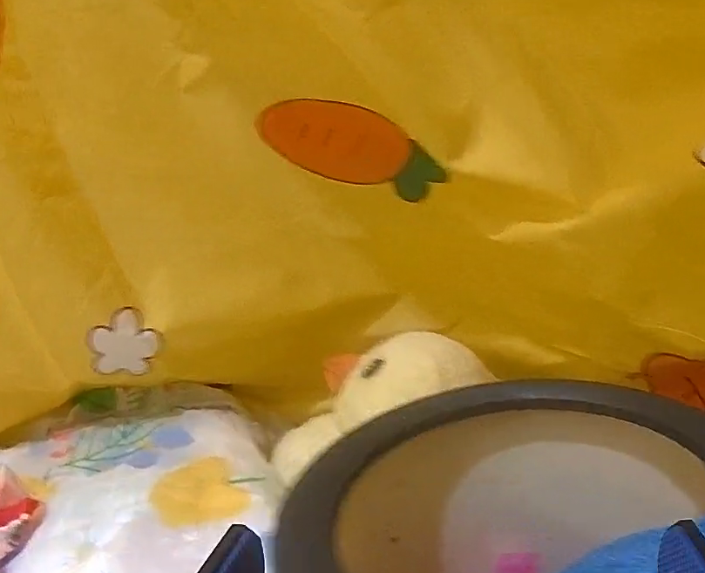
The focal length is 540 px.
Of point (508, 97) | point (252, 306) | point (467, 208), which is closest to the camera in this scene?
point (508, 97)

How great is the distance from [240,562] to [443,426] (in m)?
0.204

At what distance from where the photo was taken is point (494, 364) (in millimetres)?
473

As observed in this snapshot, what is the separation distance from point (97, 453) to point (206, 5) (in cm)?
39.1

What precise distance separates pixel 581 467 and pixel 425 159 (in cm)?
28.9

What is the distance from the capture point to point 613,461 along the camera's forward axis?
0.891 feet

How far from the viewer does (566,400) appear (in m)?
0.278

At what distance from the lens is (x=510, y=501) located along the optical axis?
302mm

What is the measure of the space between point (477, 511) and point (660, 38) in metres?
0.311

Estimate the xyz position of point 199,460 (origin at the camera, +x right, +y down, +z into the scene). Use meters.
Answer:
(-0.120, 0.126, 0.386)

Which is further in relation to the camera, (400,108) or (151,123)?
(151,123)

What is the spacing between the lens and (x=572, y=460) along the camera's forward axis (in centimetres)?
28.7

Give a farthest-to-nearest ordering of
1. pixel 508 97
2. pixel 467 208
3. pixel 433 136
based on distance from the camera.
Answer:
pixel 467 208
pixel 433 136
pixel 508 97

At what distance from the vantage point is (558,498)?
293 mm

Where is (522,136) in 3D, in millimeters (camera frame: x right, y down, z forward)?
(111, -106, 347)

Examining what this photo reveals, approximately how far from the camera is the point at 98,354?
0.414m

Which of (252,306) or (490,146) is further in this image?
(252,306)

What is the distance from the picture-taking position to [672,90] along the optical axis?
26.5cm

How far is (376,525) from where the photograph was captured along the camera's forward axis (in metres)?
0.255

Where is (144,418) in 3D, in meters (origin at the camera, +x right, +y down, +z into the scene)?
(-0.197, 0.112, 0.464)

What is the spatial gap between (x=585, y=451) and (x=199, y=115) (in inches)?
16.31

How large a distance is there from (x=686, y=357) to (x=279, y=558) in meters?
0.272

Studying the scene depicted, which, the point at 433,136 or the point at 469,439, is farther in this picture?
the point at 433,136
